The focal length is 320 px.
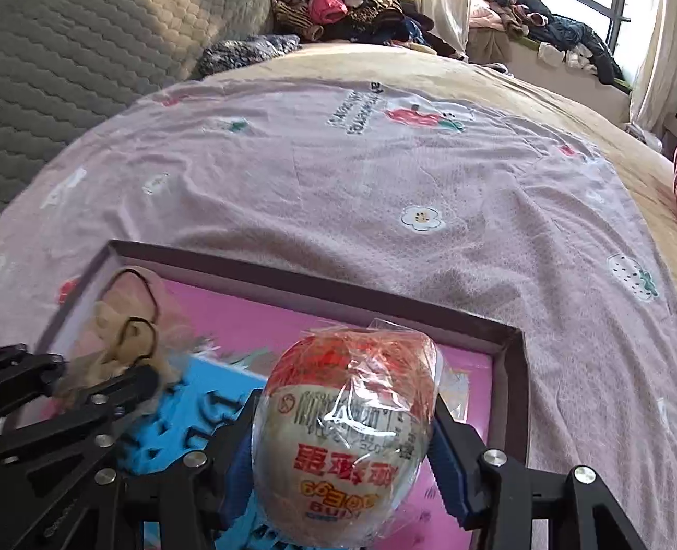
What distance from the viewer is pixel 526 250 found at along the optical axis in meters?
0.232

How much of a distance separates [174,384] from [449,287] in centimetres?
18.6

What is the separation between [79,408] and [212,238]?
6.59 inches

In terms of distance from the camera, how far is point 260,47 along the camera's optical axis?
0.822 metres

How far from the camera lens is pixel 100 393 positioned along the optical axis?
10.7 cm

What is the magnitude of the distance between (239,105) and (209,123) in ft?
0.241

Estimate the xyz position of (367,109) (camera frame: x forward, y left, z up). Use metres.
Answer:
(0.433, -0.041, 0.249)

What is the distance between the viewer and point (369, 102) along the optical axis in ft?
1.499

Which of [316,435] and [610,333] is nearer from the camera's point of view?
[316,435]

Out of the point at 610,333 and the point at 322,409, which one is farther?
the point at 610,333

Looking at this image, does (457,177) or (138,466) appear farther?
(457,177)

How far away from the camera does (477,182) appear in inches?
11.51

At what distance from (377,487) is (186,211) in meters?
0.271

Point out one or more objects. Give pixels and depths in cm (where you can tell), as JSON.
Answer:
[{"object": "wrapped egg-shaped snack", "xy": [349, 428], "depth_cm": 7.1}, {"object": "grey quilted headboard", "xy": [62, 52]}]

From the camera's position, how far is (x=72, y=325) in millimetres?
179

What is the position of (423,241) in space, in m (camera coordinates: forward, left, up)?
(0.236, -0.064, 0.026)

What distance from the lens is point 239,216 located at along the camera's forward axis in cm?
24.5

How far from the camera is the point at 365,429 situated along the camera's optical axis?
0.071 m
